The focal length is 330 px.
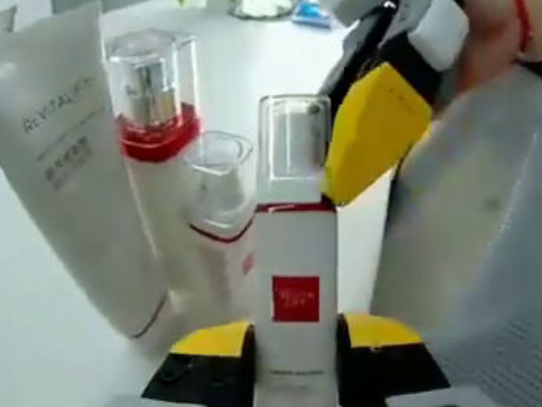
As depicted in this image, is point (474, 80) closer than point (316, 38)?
Yes

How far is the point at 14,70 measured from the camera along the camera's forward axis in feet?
0.217

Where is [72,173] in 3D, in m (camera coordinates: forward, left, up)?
(0.097, 0.067, 0.008)

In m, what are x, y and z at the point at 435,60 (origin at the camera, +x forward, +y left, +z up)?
(0.104, -0.061, 0.052)

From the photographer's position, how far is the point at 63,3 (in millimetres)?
2494

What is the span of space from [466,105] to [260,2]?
980 mm

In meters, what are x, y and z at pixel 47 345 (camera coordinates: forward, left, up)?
(0.174, 0.153, -0.102)

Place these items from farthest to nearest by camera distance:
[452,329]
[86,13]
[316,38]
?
[316,38], [452,329], [86,13]

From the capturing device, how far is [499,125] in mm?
205

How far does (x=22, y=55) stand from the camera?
6.7cm

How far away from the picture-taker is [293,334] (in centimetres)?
9.7

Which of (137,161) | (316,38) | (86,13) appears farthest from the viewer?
(316,38)

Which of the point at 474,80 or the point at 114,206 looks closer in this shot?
the point at 114,206

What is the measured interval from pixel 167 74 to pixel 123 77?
1.9 cm

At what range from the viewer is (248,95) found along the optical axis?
46.1 cm

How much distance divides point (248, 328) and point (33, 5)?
3.224 meters

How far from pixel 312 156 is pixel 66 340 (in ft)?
0.667

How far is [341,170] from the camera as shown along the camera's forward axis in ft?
0.319

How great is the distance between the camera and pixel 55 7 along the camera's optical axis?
8.124 feet

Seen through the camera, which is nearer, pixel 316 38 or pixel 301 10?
pixel 316 38

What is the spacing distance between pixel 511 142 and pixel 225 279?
0.713ft

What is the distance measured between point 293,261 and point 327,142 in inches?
1.59

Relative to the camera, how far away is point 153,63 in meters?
0.117
